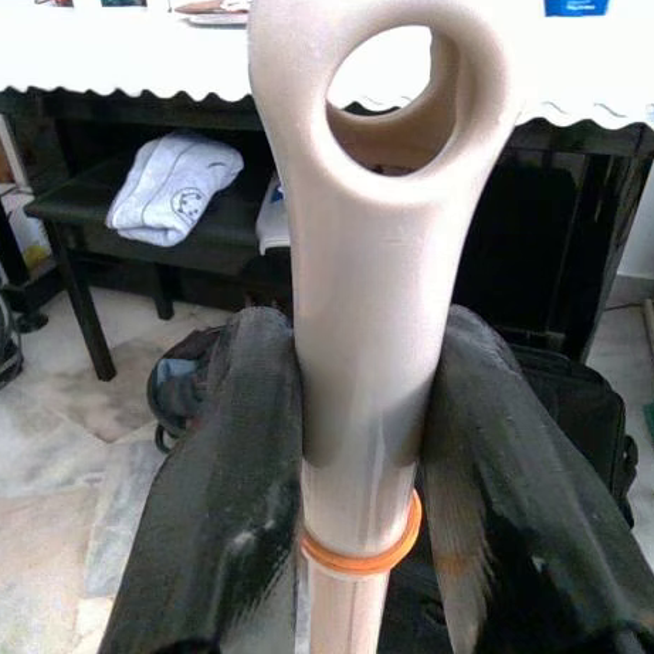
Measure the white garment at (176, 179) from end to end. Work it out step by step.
Real span ≈ 21.3 cm
Edge pixels: (137, 239), (205, 137)
Apparent span = √((205 - 137)² + (239 - 137)²) = 123 px
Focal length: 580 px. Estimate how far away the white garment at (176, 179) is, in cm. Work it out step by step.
Distance = focal length · real span / apparent span = 580 · 21.3 / 123 = 100.4 cm
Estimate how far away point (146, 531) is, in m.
0.062
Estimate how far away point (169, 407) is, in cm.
88.9
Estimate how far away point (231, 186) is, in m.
1.029
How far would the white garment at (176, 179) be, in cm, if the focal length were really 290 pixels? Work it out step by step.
Distance = focal length · real span / apparent span = 290 · 21.3 / 123 = 50.2 cm
